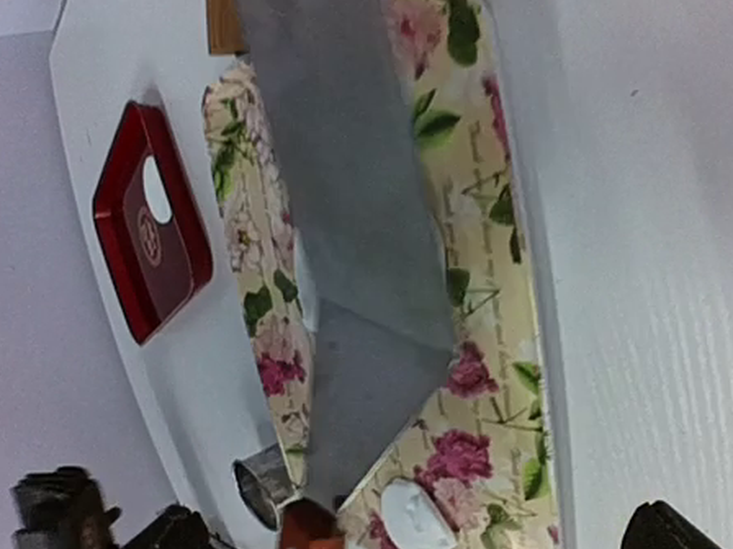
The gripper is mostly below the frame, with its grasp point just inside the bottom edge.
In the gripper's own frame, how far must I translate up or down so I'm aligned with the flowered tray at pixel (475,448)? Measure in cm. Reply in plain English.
The up/down move of the end effector in its own frame that lines it up with the flowered tray at pixel (475,448) is 10.0 centimeters down.

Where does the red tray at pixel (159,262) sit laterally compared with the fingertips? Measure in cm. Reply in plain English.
The horizontal offset in the image from the tool tip to the red tray at pixel (159,262) is 23.6 centimeters to the left.

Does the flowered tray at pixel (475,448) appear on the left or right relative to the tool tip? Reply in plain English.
Aligning the TCP with the flowered tray at pixel (475,448) requires a shift to the right.

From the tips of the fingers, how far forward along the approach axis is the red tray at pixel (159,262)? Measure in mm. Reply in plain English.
The remaining forward travel before the fingers are even with the red tray at pixel (159,262) is 355 millimeters.

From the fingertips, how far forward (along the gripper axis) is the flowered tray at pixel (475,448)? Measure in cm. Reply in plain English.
Along where the gripper points, the separation between its tips and the flowered tray at pixel (475,448) is 11.8 centimeters.

